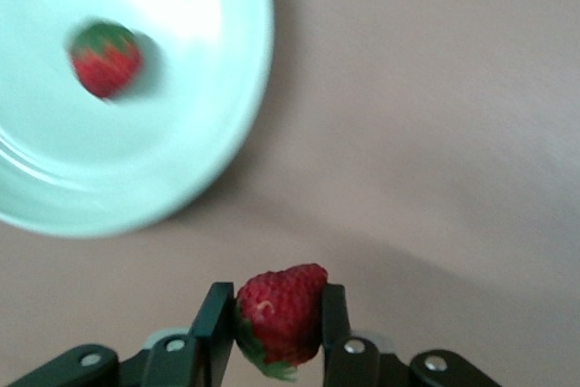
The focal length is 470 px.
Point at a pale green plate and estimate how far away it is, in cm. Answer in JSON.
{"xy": [231, 119], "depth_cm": 20.6}
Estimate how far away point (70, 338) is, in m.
0.261
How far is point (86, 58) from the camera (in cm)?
20.1
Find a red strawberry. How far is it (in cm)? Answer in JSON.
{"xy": [281, 313], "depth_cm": 13.8}
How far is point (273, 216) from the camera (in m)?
0.235
